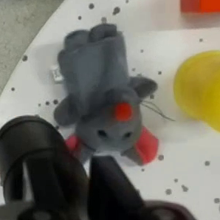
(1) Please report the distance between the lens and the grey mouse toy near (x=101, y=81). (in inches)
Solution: 9.9 inches
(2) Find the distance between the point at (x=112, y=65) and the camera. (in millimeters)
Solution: 252 millimeters
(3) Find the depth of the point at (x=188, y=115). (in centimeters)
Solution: 28.5 centimeters
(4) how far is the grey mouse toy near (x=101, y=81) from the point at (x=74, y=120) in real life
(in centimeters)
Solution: 2.2 centimeters
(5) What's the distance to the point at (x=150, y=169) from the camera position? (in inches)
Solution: 11.3 inches
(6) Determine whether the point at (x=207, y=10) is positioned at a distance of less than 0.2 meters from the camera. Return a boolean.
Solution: false
